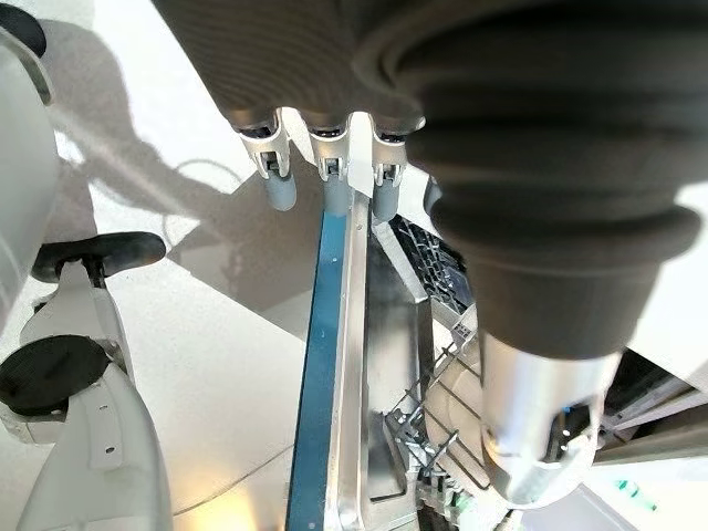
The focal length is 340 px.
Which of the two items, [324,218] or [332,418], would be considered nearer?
[332,418]

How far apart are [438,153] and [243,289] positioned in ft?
2.616

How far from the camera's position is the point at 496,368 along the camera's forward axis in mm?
82

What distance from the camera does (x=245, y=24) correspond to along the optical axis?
0.203 ft

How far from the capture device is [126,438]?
0.301 m

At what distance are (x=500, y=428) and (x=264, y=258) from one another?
0.733 metres

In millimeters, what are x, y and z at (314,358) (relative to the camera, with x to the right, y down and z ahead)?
(-59, 97, 449)

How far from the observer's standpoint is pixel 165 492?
0.287 m

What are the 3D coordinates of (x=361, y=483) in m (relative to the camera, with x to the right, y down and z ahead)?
(0.001, 0.216, 0.374)

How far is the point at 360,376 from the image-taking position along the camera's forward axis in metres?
0.421

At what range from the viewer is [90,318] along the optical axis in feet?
1.434

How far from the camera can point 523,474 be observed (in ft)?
0.342

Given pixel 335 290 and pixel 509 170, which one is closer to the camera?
pixel 509 170

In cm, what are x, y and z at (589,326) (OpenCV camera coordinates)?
(4.2, 0.8, 6.4)

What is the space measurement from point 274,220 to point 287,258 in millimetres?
103

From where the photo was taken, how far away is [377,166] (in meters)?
0.156

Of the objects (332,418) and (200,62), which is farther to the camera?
(332,418)

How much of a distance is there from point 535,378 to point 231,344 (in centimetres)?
92.8

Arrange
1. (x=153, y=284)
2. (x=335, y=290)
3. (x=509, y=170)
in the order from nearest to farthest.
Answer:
(x=509, y=170) < (x=335, y=290) < (x=153, y=284)

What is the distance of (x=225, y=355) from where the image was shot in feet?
3.031

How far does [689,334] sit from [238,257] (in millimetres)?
721

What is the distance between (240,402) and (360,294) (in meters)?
0.789

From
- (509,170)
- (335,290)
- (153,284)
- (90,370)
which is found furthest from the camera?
(153,284)
